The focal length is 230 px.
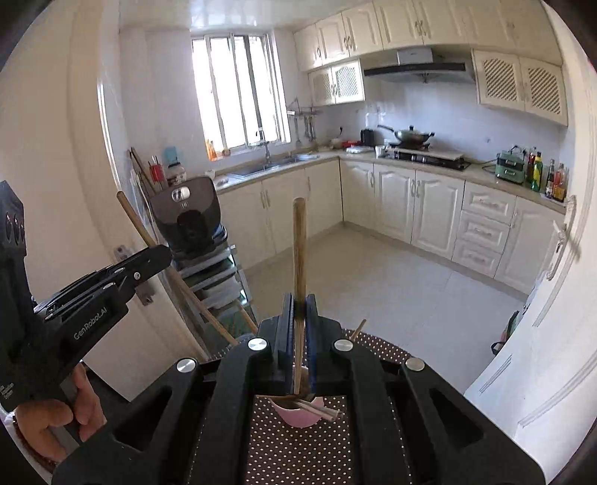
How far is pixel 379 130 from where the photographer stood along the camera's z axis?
208.8 centimetres

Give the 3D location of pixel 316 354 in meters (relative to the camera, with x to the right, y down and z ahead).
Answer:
(0.007, 0.039, 0.074)

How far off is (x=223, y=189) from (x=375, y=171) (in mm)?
1243

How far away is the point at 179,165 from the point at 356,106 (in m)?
1.918

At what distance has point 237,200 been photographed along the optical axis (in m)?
1.559

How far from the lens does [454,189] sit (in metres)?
1.300

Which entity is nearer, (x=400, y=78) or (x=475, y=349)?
(x=475, y=349)

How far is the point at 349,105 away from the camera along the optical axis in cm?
221.6

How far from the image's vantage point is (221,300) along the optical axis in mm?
997

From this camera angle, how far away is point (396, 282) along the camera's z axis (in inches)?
60.04

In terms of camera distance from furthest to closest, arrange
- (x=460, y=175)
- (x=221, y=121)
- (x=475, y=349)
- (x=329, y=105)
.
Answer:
(x=329, y=105)
(x=221, y=121)
(x=460, y=175)
(x=475, y=349)

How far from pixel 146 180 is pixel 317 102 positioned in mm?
1990

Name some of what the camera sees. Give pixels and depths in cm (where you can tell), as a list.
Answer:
- dotted brown mat (299,455)
- wooden chopstick (299,246)
- pink cup (299,418): 27.2 cm

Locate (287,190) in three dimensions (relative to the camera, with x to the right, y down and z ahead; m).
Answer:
(-0.074, -0.432, 1.801)

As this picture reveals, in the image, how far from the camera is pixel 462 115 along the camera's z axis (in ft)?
4.315

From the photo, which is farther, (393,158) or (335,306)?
(393,158)

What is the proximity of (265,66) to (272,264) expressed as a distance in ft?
6.787

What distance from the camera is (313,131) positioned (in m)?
2.432
